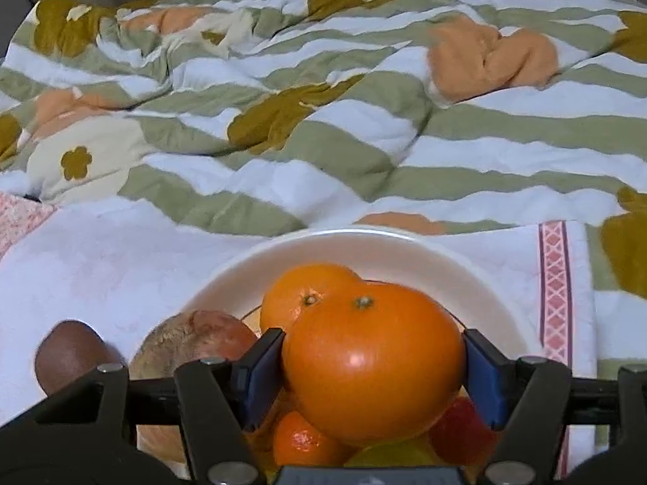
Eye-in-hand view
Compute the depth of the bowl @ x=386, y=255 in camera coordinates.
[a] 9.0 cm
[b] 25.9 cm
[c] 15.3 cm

[b]

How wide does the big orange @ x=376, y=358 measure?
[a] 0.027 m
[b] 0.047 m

[b]

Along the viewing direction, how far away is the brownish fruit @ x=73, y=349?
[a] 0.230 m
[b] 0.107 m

[a]

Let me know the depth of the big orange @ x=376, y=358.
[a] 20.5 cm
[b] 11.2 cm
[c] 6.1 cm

[b]

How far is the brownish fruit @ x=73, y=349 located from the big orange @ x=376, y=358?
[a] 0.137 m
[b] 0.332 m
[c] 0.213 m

[c]

